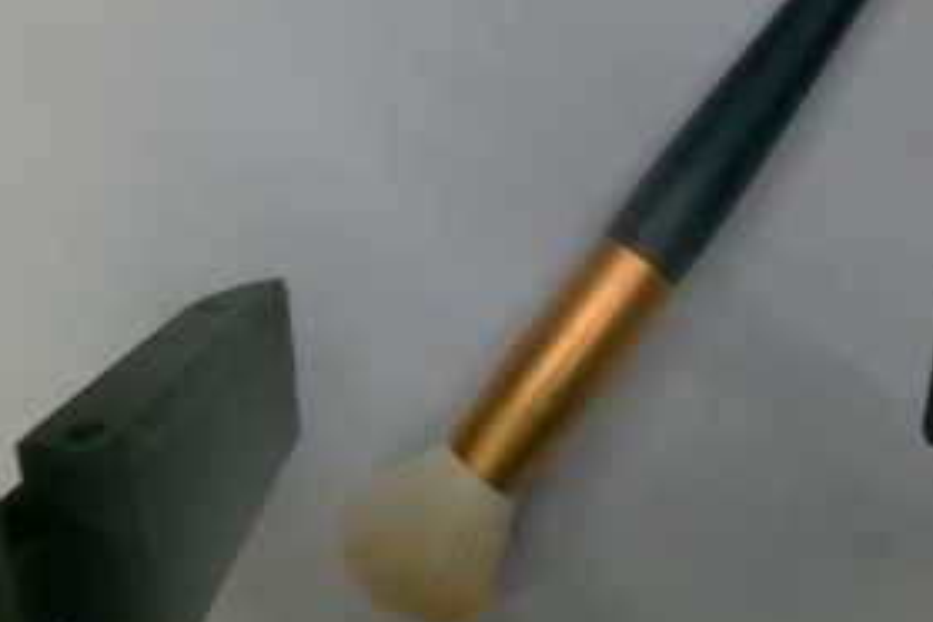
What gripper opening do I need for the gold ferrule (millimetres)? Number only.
16
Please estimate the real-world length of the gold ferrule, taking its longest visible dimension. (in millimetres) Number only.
46
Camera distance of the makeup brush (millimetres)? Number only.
118
